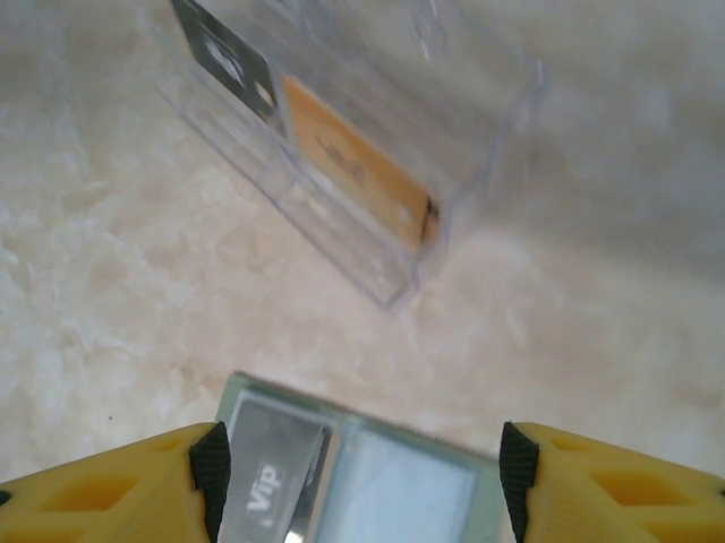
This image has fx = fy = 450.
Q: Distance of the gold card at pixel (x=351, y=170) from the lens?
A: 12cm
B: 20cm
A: B: 20cm
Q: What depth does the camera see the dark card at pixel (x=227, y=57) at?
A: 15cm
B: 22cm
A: B: 22cm
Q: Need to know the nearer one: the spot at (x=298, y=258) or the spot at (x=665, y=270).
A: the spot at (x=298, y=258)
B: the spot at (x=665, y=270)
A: B: the spot at (x=665, y=270)
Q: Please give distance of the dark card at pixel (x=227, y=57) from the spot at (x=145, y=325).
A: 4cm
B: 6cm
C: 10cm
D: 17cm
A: D: 17cm
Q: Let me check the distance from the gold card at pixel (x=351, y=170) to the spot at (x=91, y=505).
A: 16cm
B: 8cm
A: A: 16cm
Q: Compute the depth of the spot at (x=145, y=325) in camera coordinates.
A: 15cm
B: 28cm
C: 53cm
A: B: 28cm
